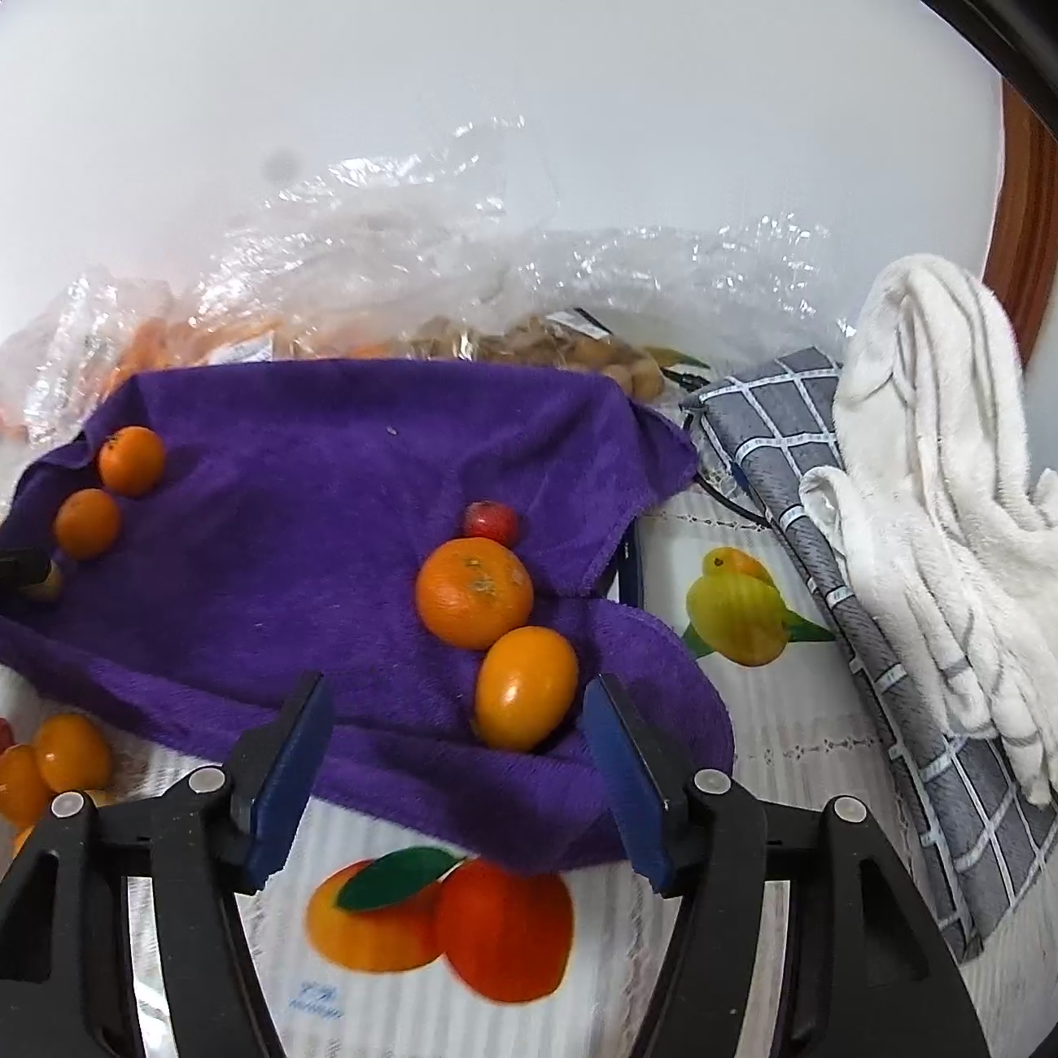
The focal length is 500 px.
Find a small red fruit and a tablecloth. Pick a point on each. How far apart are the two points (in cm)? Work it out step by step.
Small red fruit: pixel (492, 522), depth ~ 19.9 cm
Tablecloth: pixel (786, 740), depth ~ 15.2 cm
Offset in the image plane ~ 13.9 cm
Depth offset = 19.9 - 15.2 = 4.7 cm
Distance = sqrt(offset in the image plane**2 + depth offset**2) = sqrt(13.9**2 + 4.7**2) = 14.7 cm
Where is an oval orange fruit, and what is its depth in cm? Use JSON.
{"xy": [527, 688], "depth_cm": 14.6}
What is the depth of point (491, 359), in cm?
27.4
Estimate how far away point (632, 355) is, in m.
0.283
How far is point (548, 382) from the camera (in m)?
0.244
